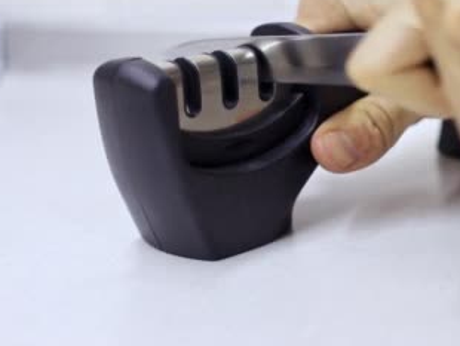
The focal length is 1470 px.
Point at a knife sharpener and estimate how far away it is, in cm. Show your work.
Position in the image: (215, 146)
Edge pixels: (106, 149), (459, 137)
Size in pixels = sqrt((459 - 106)^2 + (149 - 137)^2) = 353 px
Real size: about 14.0 cm
Distance = focal length * real size / size in pixels = 1470 * 14.0 / 353 = 58.3 cm
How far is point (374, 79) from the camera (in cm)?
49.4
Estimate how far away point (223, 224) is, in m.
0.584
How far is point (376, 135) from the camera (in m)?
0.648
